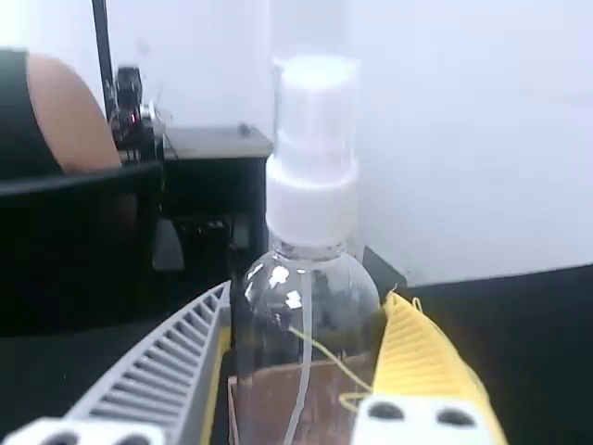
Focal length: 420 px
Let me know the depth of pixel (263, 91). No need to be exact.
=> 202 cm
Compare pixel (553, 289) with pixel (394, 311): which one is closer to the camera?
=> Pixel (394, 311)
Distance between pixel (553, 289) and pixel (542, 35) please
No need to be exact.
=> 42 cm
